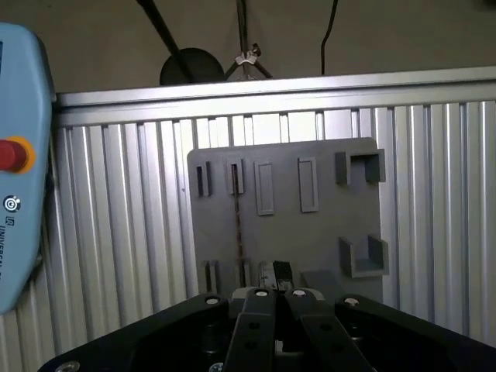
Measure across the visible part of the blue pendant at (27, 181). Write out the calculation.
Real size: about 25.1 cm
Edges: (27, 29), (27, 280)
Size in the image = 280 - 29 = 251 px
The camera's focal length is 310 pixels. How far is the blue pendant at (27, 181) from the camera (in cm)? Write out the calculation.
Depth = focal length * real size / size in the image = 310 * 25.1 / 251 = 31.0 cm
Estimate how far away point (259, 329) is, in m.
0.091
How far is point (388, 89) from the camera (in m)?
0.336
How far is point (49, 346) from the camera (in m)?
0.354
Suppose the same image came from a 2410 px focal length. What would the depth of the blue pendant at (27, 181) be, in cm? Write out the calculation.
Depth = focal length * real size / size in the image = 2410 * 25.1 / 251 = 241.0 cm
